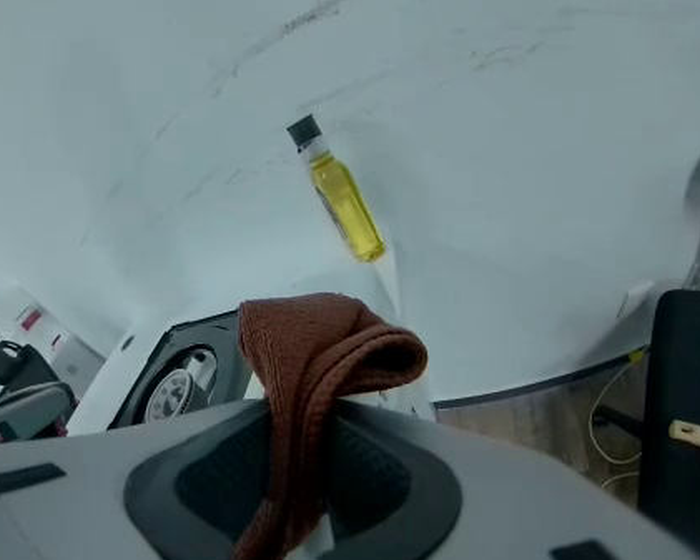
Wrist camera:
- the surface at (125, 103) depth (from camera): 10 inches
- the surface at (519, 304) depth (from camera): 19 inches
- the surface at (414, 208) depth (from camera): 15 inches
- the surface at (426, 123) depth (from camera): 12 inches
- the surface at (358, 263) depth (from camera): 15 inches
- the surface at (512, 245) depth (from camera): 16 inches
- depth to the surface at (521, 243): 16 inches
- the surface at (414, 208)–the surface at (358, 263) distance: 5 inches
